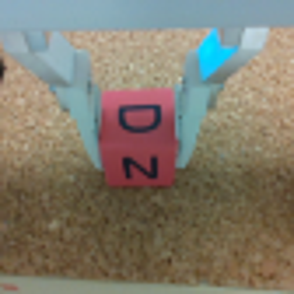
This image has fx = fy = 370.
**Please, the length of the block near (138, 141), in cm?**
4.6 cm

**gripper aperture needed for the block near (138, 141), in cm?**
3.1 cm

